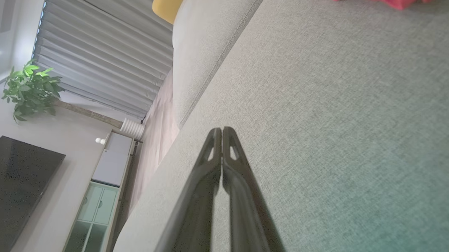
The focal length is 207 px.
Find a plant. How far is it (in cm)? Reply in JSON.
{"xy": [30, 87], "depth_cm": 283.1}
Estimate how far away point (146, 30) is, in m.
3.36
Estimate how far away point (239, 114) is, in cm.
25.0
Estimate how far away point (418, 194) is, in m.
0.10
